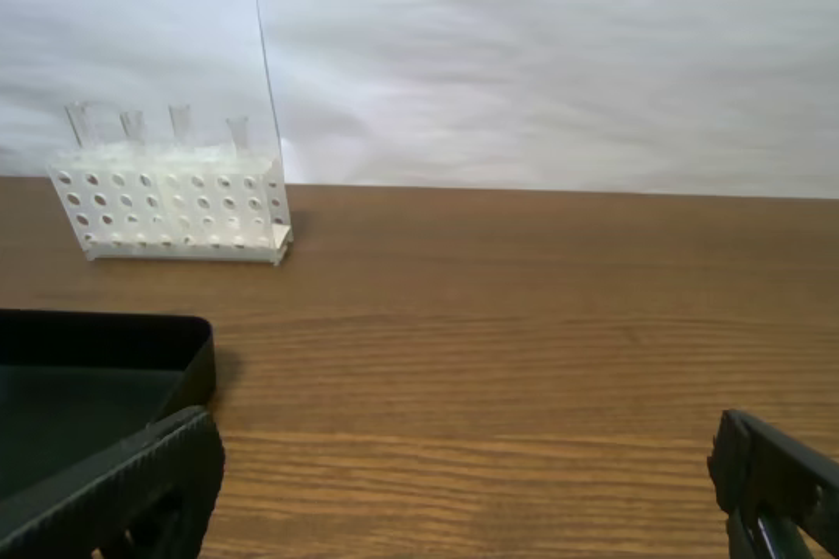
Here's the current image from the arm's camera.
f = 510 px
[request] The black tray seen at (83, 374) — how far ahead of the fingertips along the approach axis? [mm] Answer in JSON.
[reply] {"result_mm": 162}
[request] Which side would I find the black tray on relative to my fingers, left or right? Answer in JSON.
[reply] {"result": "left"}
